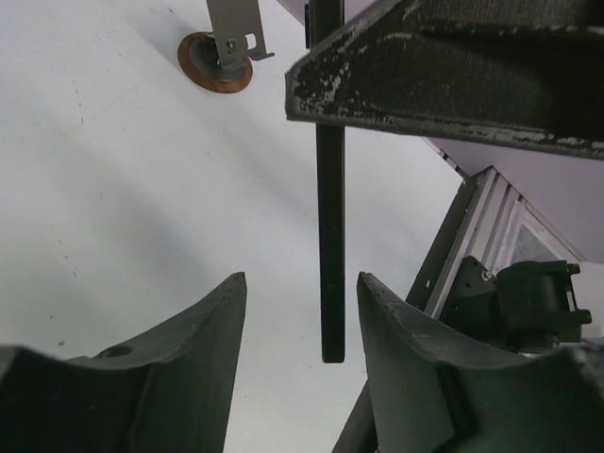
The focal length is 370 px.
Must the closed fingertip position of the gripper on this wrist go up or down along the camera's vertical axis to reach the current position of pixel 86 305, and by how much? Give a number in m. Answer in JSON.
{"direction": "down", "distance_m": 0.046}

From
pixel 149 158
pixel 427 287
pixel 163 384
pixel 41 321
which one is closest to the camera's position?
pixel 163 384

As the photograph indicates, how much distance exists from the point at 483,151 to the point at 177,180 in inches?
20.39

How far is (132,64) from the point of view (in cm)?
41.4

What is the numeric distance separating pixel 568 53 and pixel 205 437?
0.395 ft

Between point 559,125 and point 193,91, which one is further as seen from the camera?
point 193,91

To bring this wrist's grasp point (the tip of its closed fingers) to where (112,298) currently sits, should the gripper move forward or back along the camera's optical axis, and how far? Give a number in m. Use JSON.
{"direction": "forward", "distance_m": 0.167}

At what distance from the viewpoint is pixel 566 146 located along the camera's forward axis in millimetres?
82

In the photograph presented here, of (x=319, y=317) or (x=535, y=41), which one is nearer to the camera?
(x=535, y=41)

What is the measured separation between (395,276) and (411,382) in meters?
0.404

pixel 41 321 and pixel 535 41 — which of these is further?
pixel 41 321

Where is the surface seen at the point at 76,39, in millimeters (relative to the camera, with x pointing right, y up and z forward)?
(-248, 206, 396)

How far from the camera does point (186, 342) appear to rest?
0.080 metres

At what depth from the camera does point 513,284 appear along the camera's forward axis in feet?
1.234

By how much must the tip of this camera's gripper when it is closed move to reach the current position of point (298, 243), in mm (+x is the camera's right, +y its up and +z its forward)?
(-6, 2, 271)

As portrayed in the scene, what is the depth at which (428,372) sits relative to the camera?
0.203 feet

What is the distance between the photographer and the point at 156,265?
1.127 feet

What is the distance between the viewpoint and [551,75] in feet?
0.271

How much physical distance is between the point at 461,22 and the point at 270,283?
329 millimetres

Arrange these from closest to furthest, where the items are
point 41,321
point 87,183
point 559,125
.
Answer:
point 559,125
point 41,321
point 87,183

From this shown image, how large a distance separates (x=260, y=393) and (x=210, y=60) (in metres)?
0.382

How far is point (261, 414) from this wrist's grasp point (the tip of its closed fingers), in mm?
242

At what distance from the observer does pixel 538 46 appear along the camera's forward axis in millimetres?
81

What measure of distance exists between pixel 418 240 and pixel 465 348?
0.452 metres

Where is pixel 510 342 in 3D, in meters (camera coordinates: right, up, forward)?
(0.213, -0.117, 0.379)

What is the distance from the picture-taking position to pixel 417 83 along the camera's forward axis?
0.087 meters

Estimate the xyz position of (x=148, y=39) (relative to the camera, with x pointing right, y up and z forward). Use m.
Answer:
(-0.187, 0.228, 0.437)
